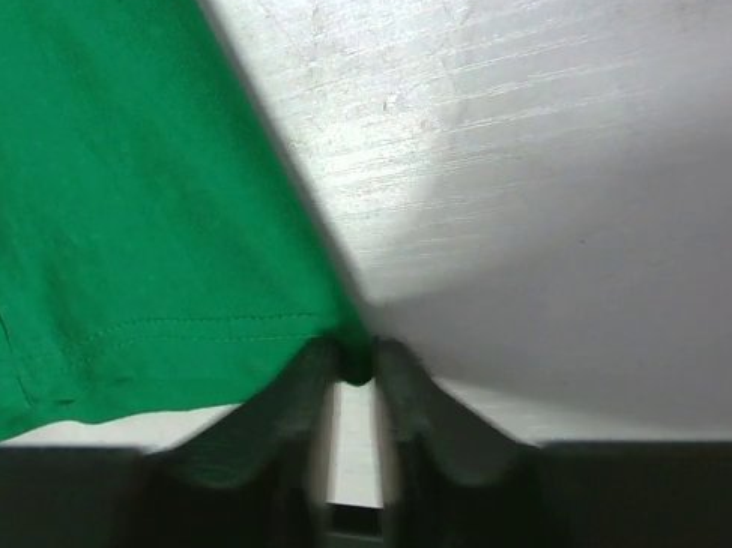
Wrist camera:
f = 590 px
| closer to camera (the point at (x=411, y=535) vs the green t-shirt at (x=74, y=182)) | the point at (x=411, y=535) |
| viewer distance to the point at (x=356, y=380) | 6.2 in |
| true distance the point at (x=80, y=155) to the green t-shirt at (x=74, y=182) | 0.4 in |
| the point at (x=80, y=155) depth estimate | 5.9 in |
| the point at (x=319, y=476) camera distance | 3.5 in |
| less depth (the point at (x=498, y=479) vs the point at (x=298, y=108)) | the point at (x=498, y=479) |
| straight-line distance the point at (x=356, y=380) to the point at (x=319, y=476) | 2.7 in |
